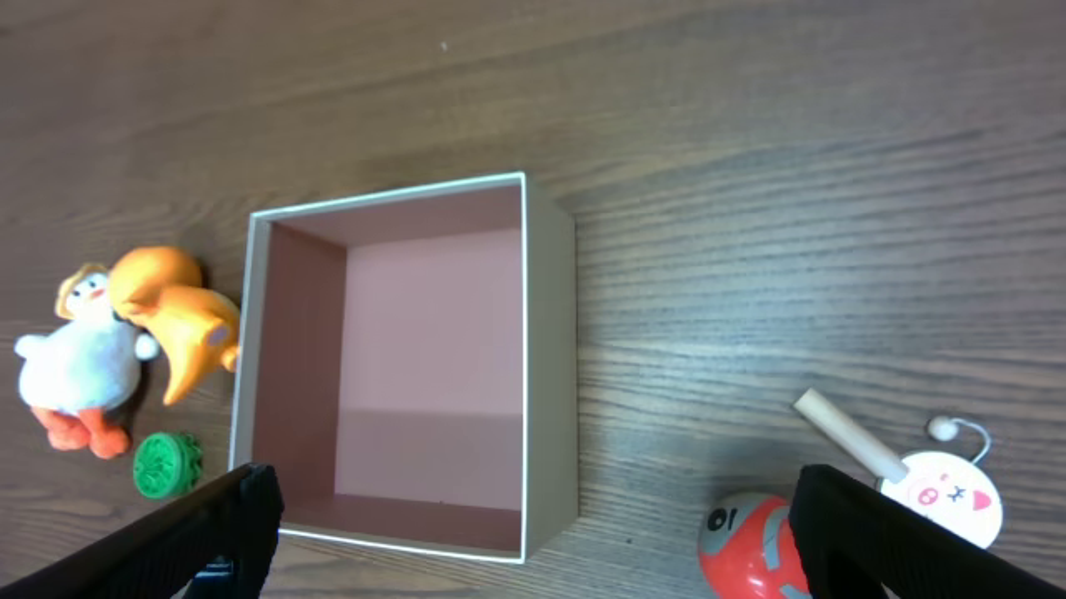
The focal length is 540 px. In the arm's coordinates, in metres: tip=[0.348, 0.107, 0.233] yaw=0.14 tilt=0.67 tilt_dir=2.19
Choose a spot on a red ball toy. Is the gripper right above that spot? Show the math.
Red ball toy: at (750, 558)
Where the gripper would land: (671, 417)
Error right in the picture ≈ 0.038 m
Error up in the picture ≈ -0.059 m
Picture right, in the arm's axes = (cos(yaw), sin(yaw)) = (cos(0.14), sin(0.14)) = (0.990, 0.140)
Picture up, in the arm's axes = (-sin(yaw), cos(yaw)) = (-0.140, 0.990)
Move = error right * picture right + error up * picture up = 0.038 * (0.990, 0.140) + (-0.059) * (-0.140, 0.990) = (0.046, -0.053) m
New position = tip + move = (0.348, 0.107) + (0.046, -0.053) = (0.394, 0.054) m
Length of the move = sqrt(0.046^2 + (-0.053)^2) = 0.070 m
Lined up (within 0.02 m)? 0.070 >= 0.02, so no
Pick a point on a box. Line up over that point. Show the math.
Box: at (405, 405)
Where the gripper would land: (671, 417)
Error right in the picture ≈ -0.185 m
Error up in the picture ≈ 0.003 m
Picture right, in the arm's axes = (cos(yaw), sin(yaw)) = (cos(0.14), sin(0.14)) = (0.990, 0.140)
Picture up, in the arm's axes = (-sin(yaw), cos(yaw)) = (-0.140, 0.990)
Move = error right * picture right + error up * picture up = -0.185 * (0.990, 0.140) + 0.003 * (-0.140, 0.990) = (-0.184, -0.023) m
New position = tip + move = (0.348, 0.107) + (-0.184, -0.023) = (0.164, 0.084) m
Length of the move = sqrt((-0.184)^2 + (-0.023)^2) = 0.185 m
Already lined up (within 0.02 m)? 0.185 >= 0.02, so no
